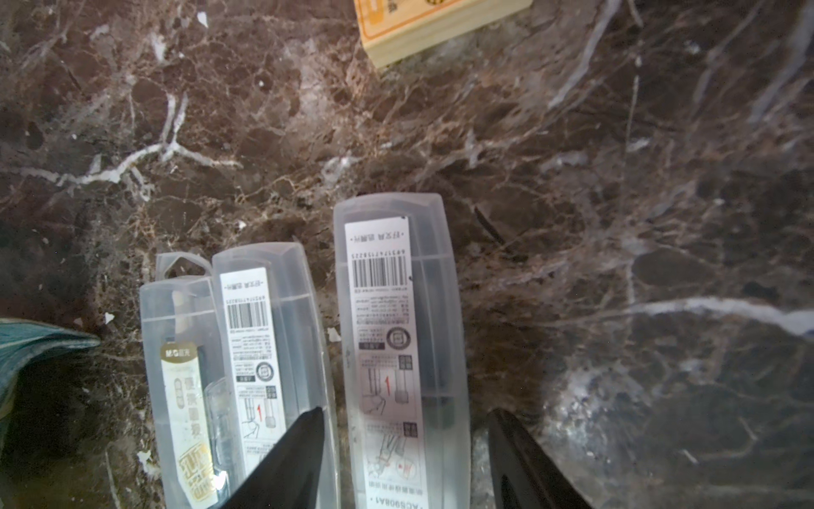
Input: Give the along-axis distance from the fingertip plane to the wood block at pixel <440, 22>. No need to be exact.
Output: 6 cm
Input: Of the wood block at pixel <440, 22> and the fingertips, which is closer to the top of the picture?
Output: the wood block at pixel <440, 22>
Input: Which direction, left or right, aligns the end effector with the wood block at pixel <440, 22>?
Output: right
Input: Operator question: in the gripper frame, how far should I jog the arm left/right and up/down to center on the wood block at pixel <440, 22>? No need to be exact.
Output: right: 1 cm / up: 11 cm
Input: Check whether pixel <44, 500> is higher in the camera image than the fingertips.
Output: no
